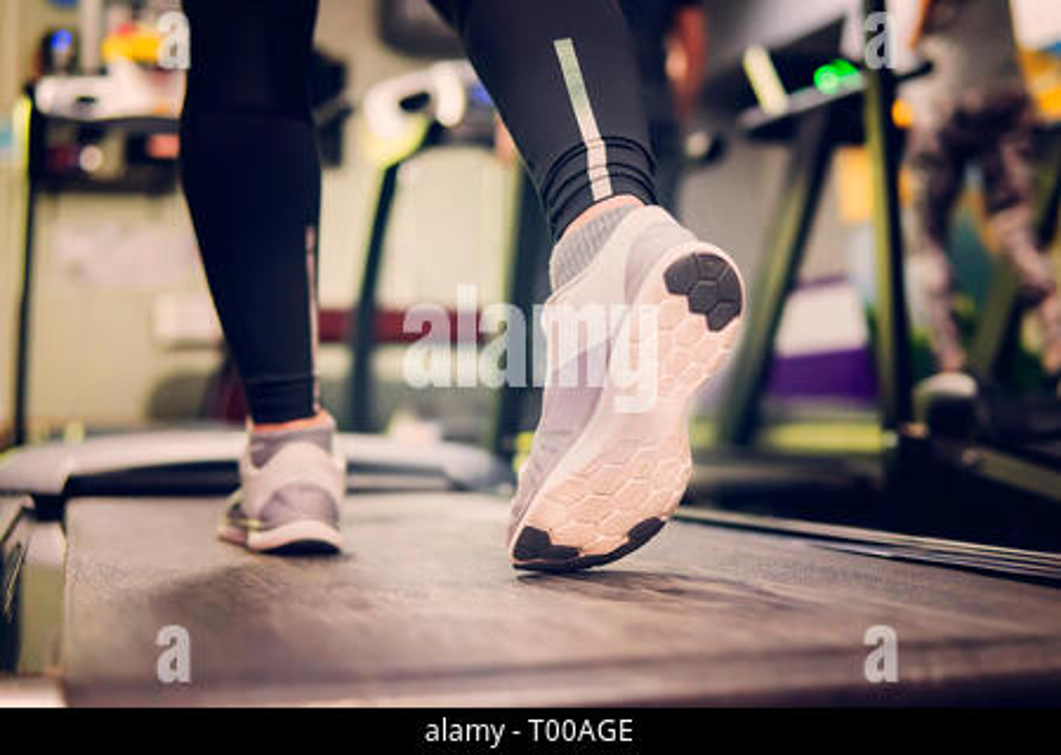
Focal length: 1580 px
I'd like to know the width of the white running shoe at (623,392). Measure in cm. 9.6 cm
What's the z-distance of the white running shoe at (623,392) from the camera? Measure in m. 1.031 m
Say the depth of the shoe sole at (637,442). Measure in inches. 40.6 in
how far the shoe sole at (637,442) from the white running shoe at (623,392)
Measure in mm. 34 mm
